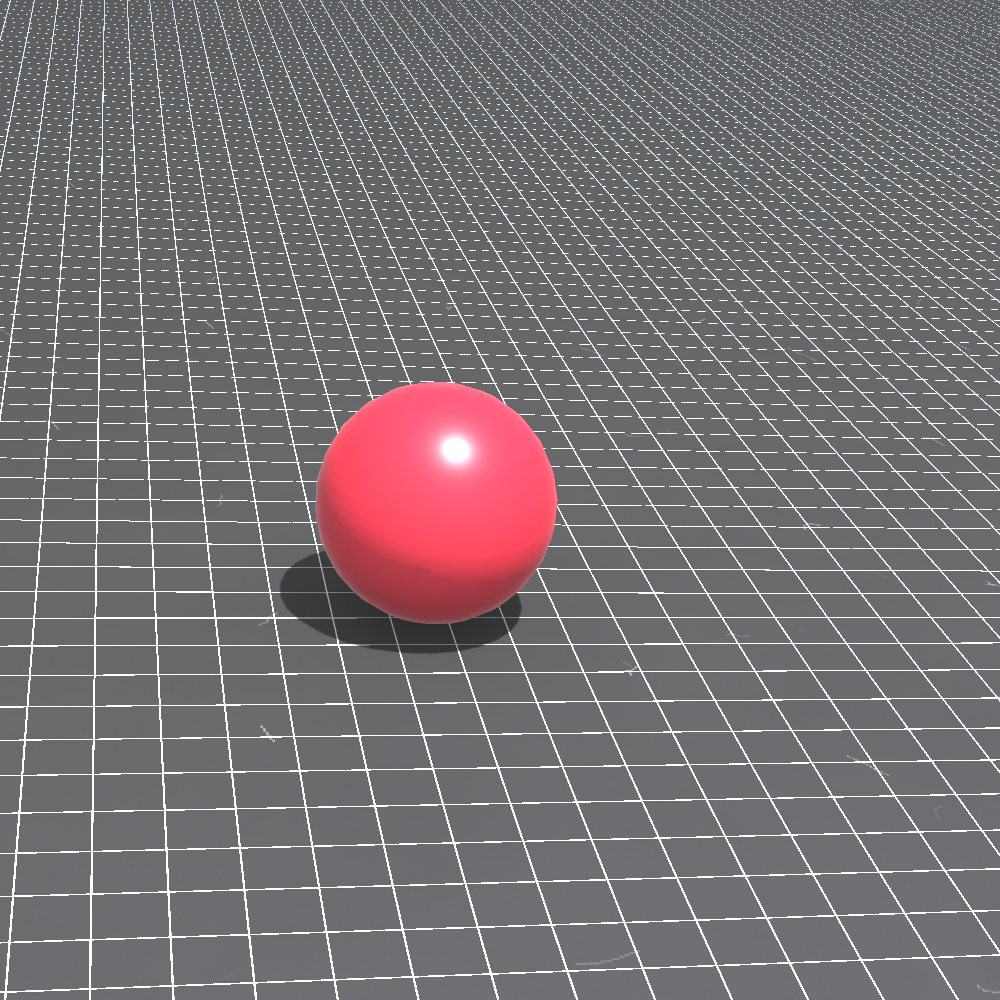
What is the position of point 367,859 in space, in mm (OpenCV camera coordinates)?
(-25, 68, 371)

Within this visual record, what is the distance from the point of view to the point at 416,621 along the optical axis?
45.5 centimetres

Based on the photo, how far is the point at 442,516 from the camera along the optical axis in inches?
16.99

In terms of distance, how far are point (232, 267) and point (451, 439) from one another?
29.9 cm

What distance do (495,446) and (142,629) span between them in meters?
0.091

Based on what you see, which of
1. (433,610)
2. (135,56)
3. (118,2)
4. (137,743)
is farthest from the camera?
(118,2)

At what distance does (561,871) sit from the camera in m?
0.374

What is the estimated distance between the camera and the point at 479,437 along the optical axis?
438mm

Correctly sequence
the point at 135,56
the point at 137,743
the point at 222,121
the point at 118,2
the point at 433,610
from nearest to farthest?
the point at 137,743
the point at 433,610
the point at 222,121
the point at 135,56
the point at 118,2

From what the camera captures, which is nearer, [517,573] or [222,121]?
[517,573]

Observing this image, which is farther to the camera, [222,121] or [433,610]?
[222,121]

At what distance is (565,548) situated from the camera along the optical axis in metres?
0.511

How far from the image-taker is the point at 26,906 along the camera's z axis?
34.8 cm

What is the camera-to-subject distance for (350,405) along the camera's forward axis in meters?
0.594

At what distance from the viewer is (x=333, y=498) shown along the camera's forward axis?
443mm

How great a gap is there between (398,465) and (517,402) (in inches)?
7.07

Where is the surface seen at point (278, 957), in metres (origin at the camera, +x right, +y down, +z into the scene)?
(-0.038, 0.079, 0.341)

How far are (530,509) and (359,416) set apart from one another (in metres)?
0.045

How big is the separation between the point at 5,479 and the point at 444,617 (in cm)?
14.1

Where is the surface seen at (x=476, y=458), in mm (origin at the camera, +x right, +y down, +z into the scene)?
(-5, -9, 435)

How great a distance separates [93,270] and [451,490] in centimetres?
30.5

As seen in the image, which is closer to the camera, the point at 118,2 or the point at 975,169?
the point at 975,169

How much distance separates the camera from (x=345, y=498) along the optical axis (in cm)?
43.9
